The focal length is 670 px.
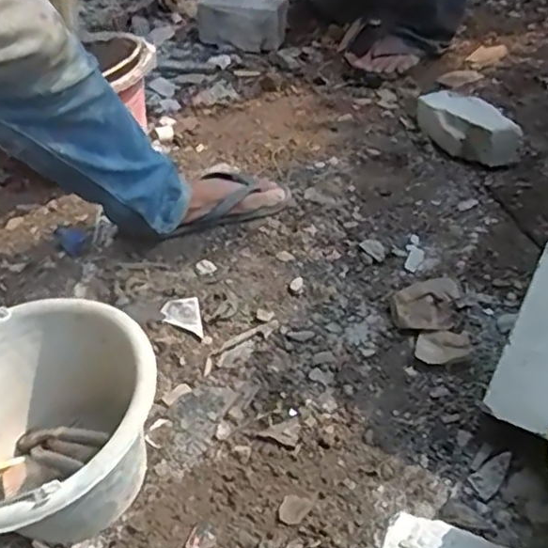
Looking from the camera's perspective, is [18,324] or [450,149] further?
[450,149]

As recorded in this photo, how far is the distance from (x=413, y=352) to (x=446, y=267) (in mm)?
167

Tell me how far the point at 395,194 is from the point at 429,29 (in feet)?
1.583

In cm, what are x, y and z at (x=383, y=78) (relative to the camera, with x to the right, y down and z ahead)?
(23.1, -41.2, 140.3)

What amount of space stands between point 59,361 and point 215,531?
25.3cm

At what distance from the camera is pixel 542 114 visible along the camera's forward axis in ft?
4.140

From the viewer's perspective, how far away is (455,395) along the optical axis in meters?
0.795

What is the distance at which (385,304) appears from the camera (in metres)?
0.916

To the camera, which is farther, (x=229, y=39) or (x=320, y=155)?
(x=229, y=39)

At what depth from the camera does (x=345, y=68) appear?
1.483 metres

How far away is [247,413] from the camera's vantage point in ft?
2.603

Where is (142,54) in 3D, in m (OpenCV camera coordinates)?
(-0.212, -0.353, 1.068)

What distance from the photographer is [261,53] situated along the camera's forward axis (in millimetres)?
1505

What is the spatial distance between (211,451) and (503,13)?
141.0 cm

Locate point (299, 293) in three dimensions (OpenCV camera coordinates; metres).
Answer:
(0.035, 0.027, 0.929)

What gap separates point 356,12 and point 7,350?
1.132m

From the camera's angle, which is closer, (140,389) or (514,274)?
(140,389)

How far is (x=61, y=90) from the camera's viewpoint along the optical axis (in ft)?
2.284

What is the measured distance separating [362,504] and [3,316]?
43.9cm

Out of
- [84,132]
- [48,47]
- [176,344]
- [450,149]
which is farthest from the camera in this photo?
[450,149]

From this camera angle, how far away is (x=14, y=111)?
2.246ft

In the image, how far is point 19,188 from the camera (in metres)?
1.183

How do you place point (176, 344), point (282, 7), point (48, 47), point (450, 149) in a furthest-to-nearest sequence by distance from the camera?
point (282, 7)
point (450, 149)
point (176, 344)
point (48, 47)
